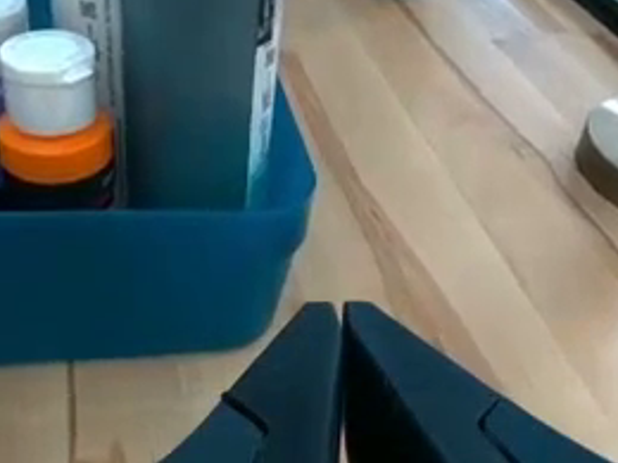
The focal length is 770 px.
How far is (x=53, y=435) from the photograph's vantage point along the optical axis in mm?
235

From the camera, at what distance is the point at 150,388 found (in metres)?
0.254

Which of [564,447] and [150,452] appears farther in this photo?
[150,452]

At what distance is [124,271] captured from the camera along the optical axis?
0.229 meters

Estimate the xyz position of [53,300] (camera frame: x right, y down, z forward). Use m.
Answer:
(-0.078, 0.021, 0.232)

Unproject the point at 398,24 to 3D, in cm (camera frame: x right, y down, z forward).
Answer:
(5.8, -13.5, 50.6)

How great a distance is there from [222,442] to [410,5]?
50.4cm

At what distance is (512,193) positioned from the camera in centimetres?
36.7

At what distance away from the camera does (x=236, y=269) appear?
23.8cm

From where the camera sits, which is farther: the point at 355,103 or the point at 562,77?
the point at 562,77

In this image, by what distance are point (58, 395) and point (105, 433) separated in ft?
0.072

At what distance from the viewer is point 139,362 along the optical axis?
0.261m

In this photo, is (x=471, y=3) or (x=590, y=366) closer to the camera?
(x=590, y=366)

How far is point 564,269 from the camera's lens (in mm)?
326

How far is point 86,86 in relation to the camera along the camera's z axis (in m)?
0.218

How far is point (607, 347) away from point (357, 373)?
230 millimetres

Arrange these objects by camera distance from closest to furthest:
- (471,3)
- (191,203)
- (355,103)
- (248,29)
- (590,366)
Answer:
(248,29), (191,203), (590,366), (355,103), (471,3)

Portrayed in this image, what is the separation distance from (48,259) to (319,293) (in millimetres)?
111

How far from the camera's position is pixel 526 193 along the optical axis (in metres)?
0.368

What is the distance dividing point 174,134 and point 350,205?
123 mm

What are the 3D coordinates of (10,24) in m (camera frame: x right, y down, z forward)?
(-0.093, -0.064, 0.234)

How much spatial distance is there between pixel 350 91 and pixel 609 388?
21.7cm

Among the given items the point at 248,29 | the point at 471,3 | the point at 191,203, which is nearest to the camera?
the point at 248,29
